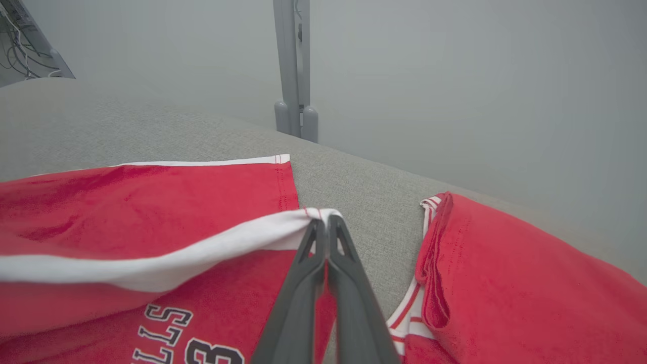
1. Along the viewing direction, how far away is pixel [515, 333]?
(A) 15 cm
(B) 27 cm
(A)
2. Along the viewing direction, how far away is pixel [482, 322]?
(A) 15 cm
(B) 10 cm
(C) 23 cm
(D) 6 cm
(A)
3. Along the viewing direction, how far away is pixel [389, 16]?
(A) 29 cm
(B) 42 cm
(B)
